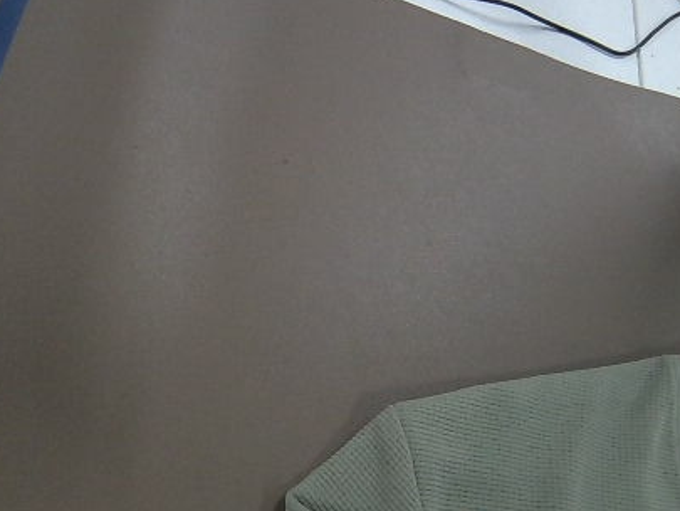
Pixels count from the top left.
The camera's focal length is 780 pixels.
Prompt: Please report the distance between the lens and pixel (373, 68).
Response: 371 mm

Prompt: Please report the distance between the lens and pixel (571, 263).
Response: 362 mm

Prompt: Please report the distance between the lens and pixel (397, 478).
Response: 283 mm

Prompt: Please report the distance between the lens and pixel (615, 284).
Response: 366 mm

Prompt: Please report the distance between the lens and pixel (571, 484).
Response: 309 mm

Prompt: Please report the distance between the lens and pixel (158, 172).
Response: 305 mm

